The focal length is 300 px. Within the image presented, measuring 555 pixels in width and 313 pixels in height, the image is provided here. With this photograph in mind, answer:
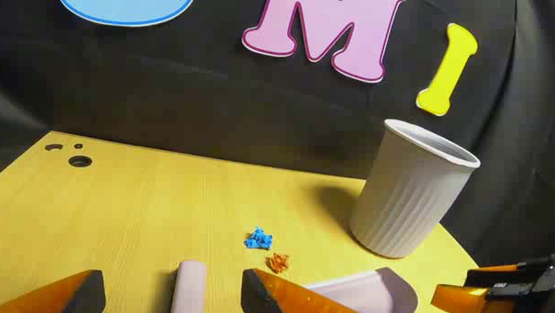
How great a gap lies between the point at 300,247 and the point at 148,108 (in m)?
0.461

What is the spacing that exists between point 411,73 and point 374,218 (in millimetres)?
392

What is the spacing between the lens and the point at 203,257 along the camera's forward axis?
43.1cm

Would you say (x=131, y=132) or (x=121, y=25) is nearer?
(x=121, y=25)

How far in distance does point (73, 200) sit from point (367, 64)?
69.0cm

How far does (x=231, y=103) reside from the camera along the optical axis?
24.11 inches

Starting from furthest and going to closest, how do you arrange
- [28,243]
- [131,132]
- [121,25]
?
[131,132]
[121,25]
[28,243]

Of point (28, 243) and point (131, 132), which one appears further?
point (131, 132)

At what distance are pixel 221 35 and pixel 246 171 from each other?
0.391 m

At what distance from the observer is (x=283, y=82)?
1.961ft

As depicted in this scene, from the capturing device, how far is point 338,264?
1.662ft

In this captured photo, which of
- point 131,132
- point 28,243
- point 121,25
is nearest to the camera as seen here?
point 28,243

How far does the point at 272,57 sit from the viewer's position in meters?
0.562

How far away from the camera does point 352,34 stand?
0.560 meters

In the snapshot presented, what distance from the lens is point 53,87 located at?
496mm

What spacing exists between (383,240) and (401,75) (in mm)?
411

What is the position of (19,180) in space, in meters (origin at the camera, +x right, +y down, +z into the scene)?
(-0.509, 0.066, 0.412)

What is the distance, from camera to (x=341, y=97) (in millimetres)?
645

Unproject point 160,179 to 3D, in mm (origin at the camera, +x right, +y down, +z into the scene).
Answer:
(-256, 61, 601)

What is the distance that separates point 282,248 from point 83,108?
22.07 inches

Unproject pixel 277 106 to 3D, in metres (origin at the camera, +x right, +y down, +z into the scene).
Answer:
(0.003, -0.122, 0.635)

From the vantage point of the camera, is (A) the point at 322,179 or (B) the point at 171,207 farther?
(A) the point at 322,179

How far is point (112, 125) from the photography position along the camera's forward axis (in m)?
0.599
